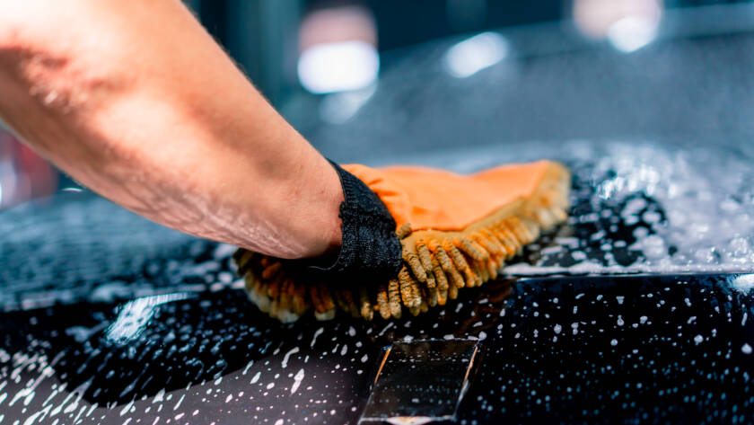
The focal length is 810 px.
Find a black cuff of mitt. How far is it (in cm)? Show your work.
Pixel: (364, 233)
Edges: (352, 174), (372, 277)
Apparent span = sqrt((372 - 352)**2 + (277 - 174)**2) = 105 px
Real span ~ 7.0 cm
Distance = focal length * real span / apparent span = 810 * 7.0 / 105 = 54.0 cm
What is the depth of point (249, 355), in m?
0.549
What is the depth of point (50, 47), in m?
0.401
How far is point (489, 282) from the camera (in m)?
0.592
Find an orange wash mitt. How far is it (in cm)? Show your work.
Pixel: (428, 242)
Edges: (256, 304), (568, 182)
Apparent span = sqrt((568 - 256)**2 + (304 - 182)**2) = 335 px
Real span ~ 24.5 cm
Distance = focal length * real span / apparent span = 810 * 24.5 / 335 = 59.2 cm
